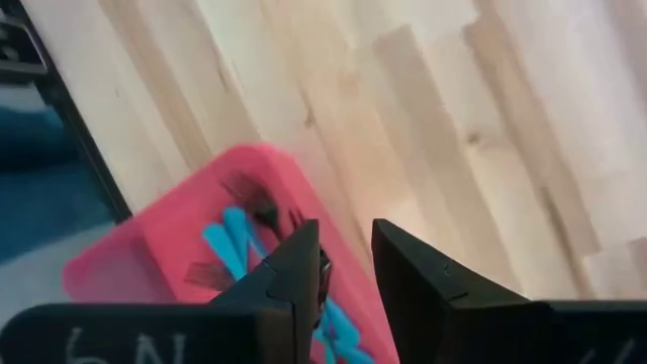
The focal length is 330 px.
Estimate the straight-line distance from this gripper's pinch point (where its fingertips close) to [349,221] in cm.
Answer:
15.4

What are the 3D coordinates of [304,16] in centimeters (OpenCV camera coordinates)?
(-1.3, -12.0, 24.1)

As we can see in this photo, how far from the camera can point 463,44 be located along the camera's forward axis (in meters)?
0.226

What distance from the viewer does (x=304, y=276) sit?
0.069 meters

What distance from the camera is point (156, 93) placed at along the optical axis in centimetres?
27.1

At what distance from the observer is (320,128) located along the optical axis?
9.98 inches

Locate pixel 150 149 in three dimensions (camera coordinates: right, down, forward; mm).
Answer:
(-147, -27, 281)

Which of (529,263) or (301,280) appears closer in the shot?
(301,280)

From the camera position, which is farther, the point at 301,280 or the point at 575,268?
the point at 575,268

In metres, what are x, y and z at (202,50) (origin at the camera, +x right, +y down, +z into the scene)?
(-0.094, -0.103, 0.258)

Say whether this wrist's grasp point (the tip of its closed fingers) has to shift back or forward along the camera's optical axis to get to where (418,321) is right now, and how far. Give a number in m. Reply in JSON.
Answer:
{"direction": "back", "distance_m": 0.035}

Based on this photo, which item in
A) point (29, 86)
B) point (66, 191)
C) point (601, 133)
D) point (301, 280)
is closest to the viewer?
point (301, 280)

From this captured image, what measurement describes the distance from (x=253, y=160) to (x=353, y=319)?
15.5cm

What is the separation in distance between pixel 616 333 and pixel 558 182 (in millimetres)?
237

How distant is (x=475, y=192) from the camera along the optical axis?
9.52 inches

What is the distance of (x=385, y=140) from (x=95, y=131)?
249 millimetres

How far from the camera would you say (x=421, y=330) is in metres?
0.072

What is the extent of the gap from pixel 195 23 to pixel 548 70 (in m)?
0.258

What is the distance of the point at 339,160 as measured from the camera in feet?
0.837

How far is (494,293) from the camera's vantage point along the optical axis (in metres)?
0.063

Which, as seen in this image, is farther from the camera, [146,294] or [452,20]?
[146,294]

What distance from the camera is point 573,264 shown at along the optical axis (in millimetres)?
239

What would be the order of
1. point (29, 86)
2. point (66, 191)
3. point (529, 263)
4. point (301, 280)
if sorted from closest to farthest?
1. point (301, 280)
2. point (529, 263)
3. point (29, 86)
4. point (66, 191)

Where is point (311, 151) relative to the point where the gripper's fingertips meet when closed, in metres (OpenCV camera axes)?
(-0.019, -0.041, 0.148)

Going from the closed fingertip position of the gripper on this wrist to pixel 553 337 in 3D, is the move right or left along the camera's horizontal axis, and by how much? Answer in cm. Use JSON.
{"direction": "right", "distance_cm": 1.7}

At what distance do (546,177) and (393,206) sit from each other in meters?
0.109

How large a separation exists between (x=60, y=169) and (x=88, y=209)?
1.68 inches
